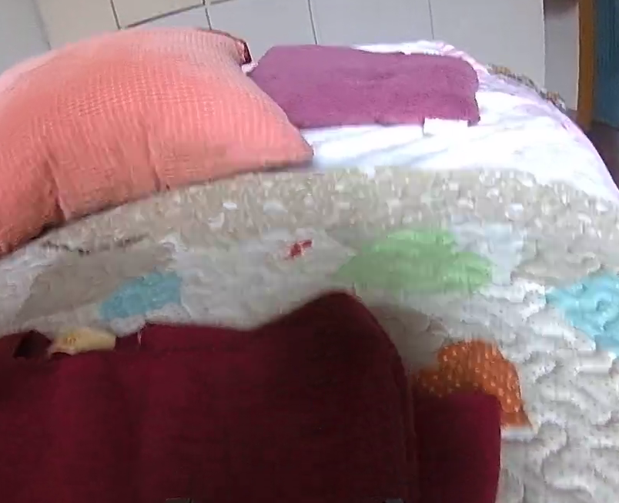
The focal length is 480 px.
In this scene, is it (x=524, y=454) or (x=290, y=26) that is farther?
(x=290, y=26)

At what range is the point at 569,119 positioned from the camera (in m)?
0.586

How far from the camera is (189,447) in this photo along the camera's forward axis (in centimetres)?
16.9

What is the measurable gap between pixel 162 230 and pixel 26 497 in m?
0.234

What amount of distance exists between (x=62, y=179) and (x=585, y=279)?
1.396ft

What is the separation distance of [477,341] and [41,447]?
0.215 metres

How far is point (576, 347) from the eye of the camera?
0.705 ft

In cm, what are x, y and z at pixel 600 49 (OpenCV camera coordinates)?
(153.8, -121.6, 208.8)

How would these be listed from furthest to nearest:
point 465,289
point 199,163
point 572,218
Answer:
point 199,163 → point 572,218 → point 465,289

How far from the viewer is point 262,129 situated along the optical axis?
42.8 centimetres

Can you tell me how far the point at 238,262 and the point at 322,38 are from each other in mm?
1686

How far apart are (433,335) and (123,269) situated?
8.34 inches

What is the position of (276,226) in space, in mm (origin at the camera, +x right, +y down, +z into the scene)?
(-22, -17, 335)

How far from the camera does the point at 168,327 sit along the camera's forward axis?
0.250 metres

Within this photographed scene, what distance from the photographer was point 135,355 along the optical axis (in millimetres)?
228

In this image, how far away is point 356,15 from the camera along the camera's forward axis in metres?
1.663

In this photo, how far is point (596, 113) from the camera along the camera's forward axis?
2.257 meters

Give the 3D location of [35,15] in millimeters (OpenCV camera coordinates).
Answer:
(-1285, -1299, 1907)

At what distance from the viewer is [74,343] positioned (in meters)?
0.255

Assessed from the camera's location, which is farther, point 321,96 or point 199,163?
point 321,96

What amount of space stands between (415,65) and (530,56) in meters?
1.287

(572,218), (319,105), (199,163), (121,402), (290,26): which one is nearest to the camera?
(121,402)

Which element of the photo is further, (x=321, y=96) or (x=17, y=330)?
(x=321, y=96)
